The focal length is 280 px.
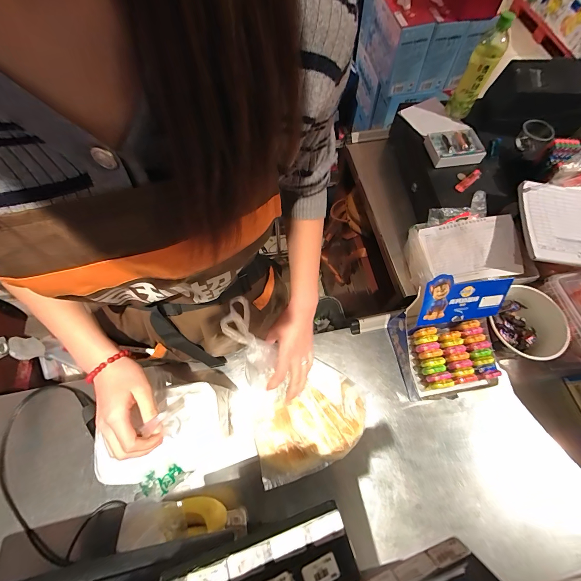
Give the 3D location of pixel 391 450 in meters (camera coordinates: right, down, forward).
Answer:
(0.199, 0.316, 0.564)

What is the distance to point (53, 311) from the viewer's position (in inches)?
14.95

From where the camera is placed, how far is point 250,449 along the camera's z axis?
0.547 metres

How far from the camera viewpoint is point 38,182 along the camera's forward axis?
203mm

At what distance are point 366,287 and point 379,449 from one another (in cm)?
52.2

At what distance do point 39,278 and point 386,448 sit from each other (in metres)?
0.609

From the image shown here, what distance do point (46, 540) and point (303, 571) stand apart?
1.706ft

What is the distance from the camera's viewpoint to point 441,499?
1.774 ft

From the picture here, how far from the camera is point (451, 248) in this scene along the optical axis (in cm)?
65.5

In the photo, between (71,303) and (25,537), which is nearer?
(71,303)

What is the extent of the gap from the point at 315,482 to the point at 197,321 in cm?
38.2

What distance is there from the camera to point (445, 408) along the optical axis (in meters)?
0.603

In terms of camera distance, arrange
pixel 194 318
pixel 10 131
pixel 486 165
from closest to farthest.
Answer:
pixel 10 131
pixel 194 318
pixel 486 165

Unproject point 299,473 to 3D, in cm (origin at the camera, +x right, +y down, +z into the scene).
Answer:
(1.7, 33.6, 52.3)

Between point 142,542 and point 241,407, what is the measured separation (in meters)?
0.242

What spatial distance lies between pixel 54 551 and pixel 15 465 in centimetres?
17.3

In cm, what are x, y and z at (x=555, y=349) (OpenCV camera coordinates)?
(53.1, 11.8, 57.0)

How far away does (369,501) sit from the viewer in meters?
0.532

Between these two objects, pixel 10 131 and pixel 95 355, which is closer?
pixel 10 131

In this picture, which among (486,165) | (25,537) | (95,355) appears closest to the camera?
(95,355)

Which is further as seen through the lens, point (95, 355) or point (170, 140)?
point (95, 355)

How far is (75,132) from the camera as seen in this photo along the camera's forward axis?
179 millimetres

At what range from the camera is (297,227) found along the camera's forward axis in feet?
1.557
